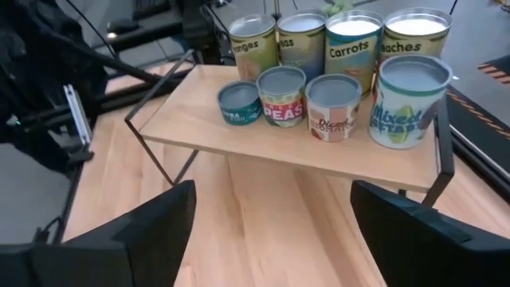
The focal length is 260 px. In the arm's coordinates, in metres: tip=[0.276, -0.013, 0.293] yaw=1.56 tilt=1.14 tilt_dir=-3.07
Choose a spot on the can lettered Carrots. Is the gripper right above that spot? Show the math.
Can lettered Carrots: pixel (350, 52)
Where the gripper would land: below the image
Gap right in the image ≈ 0.095 m
Gap up in the image ≈ 0.234 m
Image right, in the arm's axes = (cos(yaw), sin(yaw)) = (cos(1.56), sin(1.56)) = (0.011, 1.000)
Image up, in the arm's axes = (-sin(yaw), cos(yaw)) = (-1.000, 0.011)
Move = gap right × image right + gap up × image up = 0.095 × (0.011, 1.000) + 0.234 × (-1.000, 0.011) = (-0.233, 0.098) m
New position = tip + move = (0.276, -0.013) + (-0.233, 0.098) = (0.043, 0.085) m
Length of the move = √((-0.233)² + 0.098²) = 0.253 m
Lined up (within 0.02 m)? 0.253 ≥ 0.02, so no
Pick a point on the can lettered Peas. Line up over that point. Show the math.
Can lettered Peas: pixel (280, 94)
Where the gripper would land: below the image
Gap right in the image ≈ 0.006 m
Gap up in the image ≈ 0.198 m
Image right, in the arm's axes = (cos(yaw), sin(yaw)) = (cos(1.56), sin(1.56)) = (0.011, 1.000)
Image up, in the arm's axes = (-sin(yaw), cos(yaw)) = (-1.000, 0.011)
Move = gap right × image right + gap up × image up = 0.006 × (0.011, 1.000) + 0.198 × (-1.000, 0.011) = (-0.198, 0.008) m
New position = tip + move = (0.276, -0.013) + (-0.198, 0.008) = (0.078, -0.005) m
Length of the move = √((-0.198)² + 0.008²) = 0.198 m
Already lined up (within 0.02 m)? 0.198 ≥ 0.02, so no
